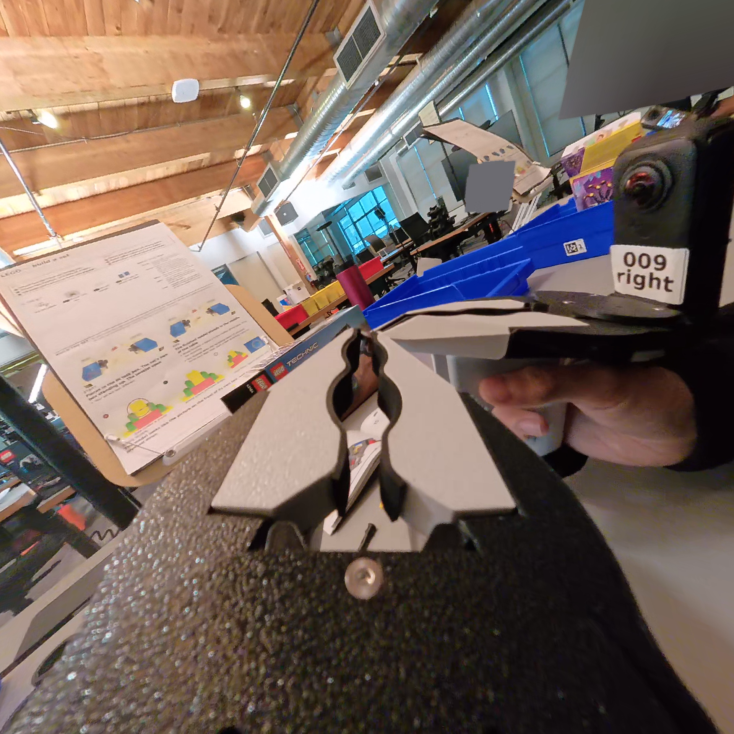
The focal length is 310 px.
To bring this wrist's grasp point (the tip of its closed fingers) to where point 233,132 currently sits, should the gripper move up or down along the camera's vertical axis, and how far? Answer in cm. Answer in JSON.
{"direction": "up", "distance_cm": 332.4}

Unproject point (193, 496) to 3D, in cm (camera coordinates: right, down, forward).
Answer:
(-3.7, 2.8, 6.6)

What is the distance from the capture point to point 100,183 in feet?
13.629

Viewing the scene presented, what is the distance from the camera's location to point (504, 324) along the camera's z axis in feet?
0.467

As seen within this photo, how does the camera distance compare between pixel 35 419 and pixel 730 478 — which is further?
pixel 35 419

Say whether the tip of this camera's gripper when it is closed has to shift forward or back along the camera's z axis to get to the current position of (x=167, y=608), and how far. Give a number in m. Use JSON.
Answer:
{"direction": "back", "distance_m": 0.106}

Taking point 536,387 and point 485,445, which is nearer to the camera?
point 485,445

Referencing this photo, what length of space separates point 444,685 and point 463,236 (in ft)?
12.932

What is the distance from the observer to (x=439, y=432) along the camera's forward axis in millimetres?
82

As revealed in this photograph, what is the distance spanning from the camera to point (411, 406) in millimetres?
91

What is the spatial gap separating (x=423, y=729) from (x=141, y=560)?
5.2cm

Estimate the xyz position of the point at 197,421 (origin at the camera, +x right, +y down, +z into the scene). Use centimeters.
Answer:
(-26.0, 8.4, 47.3)

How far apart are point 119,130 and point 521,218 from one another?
4717 mm

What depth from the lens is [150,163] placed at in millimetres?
3797

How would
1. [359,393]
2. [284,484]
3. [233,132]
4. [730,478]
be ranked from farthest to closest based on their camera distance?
[233,132], [359,393], [730,478], [284,484]

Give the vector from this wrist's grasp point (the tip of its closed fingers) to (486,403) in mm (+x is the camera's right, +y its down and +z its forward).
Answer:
(66, 34, 18)

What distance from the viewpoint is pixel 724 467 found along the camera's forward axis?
186mm

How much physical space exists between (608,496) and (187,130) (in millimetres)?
5589

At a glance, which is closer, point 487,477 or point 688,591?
point 487,477

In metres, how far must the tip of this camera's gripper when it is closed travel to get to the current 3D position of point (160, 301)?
0.547

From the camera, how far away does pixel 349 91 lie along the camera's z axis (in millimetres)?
3636

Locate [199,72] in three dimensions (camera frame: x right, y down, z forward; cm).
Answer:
(-162.9, -286.4, 299.9)

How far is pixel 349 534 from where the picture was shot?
0.932 ft

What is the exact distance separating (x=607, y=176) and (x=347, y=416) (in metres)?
0.677

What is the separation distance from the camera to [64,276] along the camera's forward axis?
528 mm

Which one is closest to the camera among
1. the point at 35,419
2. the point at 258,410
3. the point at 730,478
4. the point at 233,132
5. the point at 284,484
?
the point at 284,484

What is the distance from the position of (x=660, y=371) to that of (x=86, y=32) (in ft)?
14.089
